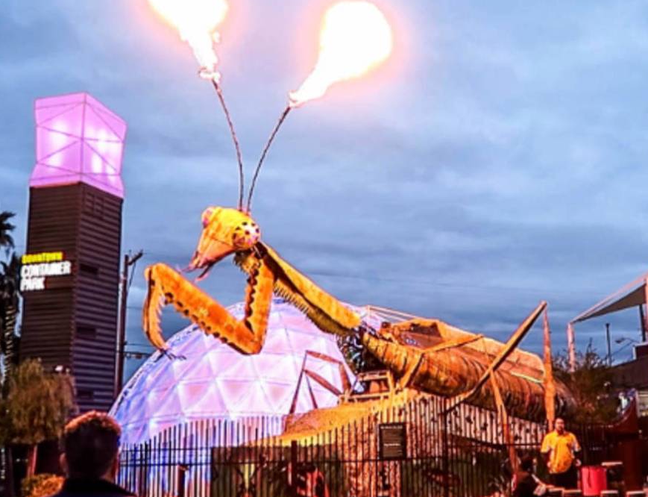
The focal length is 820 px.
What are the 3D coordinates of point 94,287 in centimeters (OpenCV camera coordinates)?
(-1226, 209, 4344)

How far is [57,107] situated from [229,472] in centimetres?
3482

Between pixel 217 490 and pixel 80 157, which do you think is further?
pixel 80 157

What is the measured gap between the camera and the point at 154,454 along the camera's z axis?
16.0m

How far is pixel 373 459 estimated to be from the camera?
47.2 ft

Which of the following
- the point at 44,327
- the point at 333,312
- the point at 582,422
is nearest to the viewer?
the point at 333,312

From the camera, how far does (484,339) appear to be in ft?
58.3

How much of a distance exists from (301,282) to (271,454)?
12.8 ft

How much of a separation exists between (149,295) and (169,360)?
59.2 feet

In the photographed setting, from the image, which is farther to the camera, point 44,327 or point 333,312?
point 44,327

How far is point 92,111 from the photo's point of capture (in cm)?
4560

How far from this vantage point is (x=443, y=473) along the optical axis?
49.4 feet

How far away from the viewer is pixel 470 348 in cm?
1770

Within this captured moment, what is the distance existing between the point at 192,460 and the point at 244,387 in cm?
771

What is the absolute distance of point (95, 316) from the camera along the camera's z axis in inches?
1701

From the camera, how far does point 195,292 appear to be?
11.0 m

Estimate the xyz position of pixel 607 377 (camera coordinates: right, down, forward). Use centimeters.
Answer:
(1196, 543, 3460)

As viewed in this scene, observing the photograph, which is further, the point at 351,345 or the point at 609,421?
the point at 609,421

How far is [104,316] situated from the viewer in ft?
144

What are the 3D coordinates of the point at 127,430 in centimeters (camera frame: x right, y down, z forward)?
(-658, 607, 2721)

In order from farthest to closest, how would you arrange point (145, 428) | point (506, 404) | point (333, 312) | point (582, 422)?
point (145, 428) > point (582, 422) > point (506, 404) > point (333, 312)

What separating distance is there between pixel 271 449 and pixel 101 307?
102 ft

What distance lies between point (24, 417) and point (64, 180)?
2324 centimetres
